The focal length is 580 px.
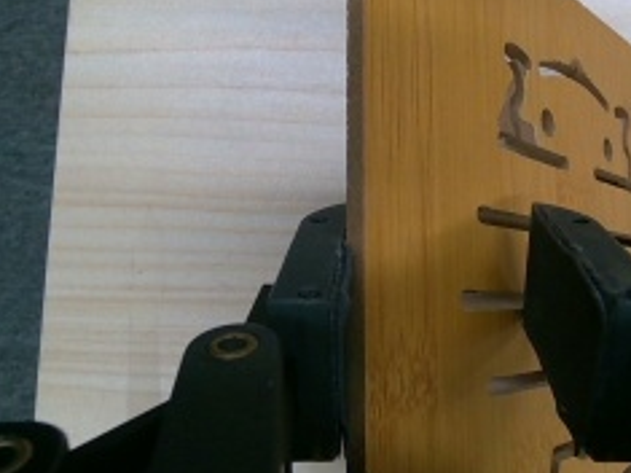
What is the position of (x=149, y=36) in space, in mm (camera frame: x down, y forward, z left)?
(-64, 192, 52)

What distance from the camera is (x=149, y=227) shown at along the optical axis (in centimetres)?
18.5

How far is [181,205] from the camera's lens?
0.608ft

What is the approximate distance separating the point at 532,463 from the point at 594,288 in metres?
0.041

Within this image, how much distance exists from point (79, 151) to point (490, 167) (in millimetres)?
137

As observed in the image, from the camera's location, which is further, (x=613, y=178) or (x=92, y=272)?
(x=92, y=272)

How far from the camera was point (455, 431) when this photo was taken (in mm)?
86

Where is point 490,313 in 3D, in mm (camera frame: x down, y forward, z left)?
(13, 95, -29)

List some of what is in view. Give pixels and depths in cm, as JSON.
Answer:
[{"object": "flat orange-brown bamboo board", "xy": [498, 173], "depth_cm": 10.3}]

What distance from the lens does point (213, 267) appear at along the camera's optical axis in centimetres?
18.2

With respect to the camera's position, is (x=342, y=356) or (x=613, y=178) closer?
(x=342, y=356)

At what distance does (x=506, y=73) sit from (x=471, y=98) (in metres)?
0.018

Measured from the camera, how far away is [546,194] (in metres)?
0.119

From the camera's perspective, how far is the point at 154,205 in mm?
186

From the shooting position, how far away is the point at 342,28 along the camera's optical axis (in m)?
0.188

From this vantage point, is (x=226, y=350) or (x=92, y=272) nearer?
(x=226, y=350)

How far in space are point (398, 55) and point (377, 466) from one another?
2.34 inches

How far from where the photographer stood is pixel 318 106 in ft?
0.609
